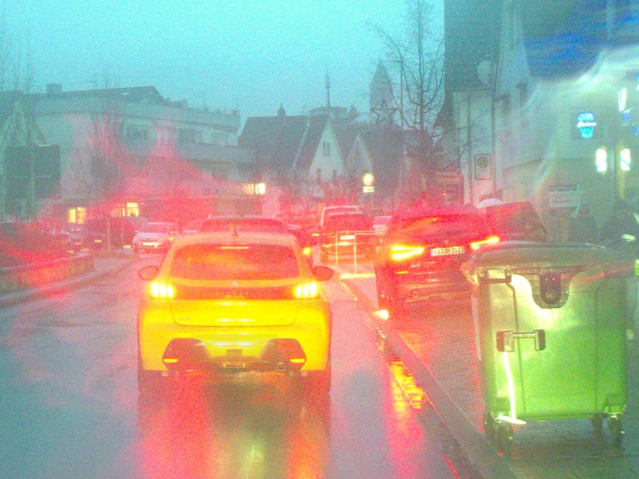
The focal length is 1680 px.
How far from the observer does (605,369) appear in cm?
1064

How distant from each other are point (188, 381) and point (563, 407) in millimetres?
4317

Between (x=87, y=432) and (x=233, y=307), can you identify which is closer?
(x=87, y=432)

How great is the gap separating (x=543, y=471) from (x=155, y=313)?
16.0ft

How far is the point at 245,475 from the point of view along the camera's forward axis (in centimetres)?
1402

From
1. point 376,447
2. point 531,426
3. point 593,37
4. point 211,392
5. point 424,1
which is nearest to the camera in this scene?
point 531,426

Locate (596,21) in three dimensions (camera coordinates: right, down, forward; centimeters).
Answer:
(732, -572, 4449)

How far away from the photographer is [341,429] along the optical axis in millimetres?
14265

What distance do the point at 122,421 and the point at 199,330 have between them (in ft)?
3.85

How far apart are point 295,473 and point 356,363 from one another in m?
1.04

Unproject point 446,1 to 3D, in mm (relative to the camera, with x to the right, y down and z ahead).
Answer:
(2337, -4358, 31086)

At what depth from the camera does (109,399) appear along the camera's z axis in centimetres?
1405

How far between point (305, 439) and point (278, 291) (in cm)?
126

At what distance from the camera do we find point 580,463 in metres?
10.6

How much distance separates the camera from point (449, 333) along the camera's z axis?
2243 centimetres

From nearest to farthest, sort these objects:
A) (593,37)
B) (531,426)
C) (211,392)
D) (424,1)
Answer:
(531,426), (211,392), (424,1), (593,37)

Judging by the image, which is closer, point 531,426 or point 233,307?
point 531,426

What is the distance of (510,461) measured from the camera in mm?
10860

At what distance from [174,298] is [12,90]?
2515 cm

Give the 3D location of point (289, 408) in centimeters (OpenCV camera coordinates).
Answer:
(-25, 140, 1406)

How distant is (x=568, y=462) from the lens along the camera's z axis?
10.6 metres

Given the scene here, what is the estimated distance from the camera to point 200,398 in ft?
46.1

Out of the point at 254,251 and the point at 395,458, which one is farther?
the point at 254,251
